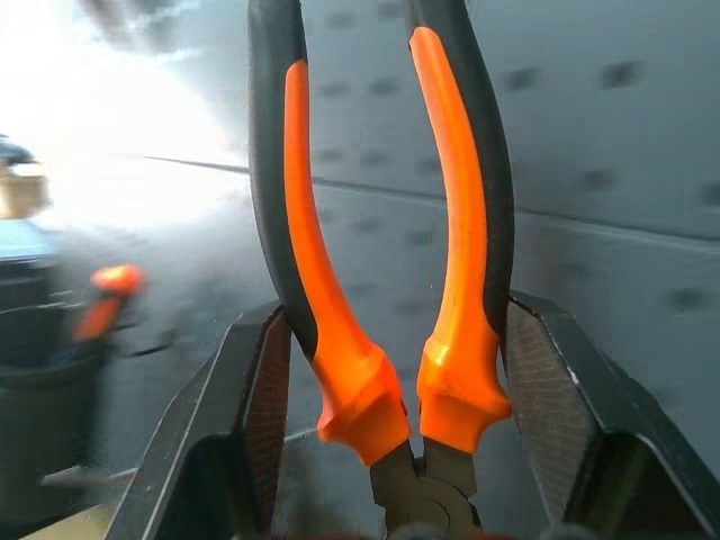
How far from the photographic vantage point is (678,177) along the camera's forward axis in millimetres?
103

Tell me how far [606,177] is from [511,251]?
4.9 centimetres

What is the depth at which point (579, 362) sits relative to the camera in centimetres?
6.8

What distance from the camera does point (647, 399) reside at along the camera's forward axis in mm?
64

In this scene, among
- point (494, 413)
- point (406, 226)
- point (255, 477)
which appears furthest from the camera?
point (406, 226)

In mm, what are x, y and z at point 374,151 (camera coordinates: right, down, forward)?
(7, -45, 167)

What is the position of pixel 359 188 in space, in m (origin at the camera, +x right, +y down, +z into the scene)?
(0.001, -0.032, 0.174)

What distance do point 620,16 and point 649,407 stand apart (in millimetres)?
97

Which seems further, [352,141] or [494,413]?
[352,141]

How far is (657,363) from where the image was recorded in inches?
4.23

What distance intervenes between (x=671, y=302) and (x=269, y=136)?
3.95 inches

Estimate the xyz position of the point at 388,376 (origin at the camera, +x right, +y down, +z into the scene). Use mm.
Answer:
(7, 22, 91)

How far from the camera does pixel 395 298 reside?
164 mm

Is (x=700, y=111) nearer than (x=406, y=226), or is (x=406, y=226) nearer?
(x=700, y=111)

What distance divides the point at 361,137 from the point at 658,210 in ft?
0.34

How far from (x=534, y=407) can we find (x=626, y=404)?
0.02 m

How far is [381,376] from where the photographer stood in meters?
0.09

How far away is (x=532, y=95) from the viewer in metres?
0.12

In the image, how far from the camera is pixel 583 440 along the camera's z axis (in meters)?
0.06

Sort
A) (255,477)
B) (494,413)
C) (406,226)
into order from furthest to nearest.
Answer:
(406,226)
(494,413)
(255,477)

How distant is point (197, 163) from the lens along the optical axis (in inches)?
10.58

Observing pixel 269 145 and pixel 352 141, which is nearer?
pixel 269 145

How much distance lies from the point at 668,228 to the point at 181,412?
0.372ft
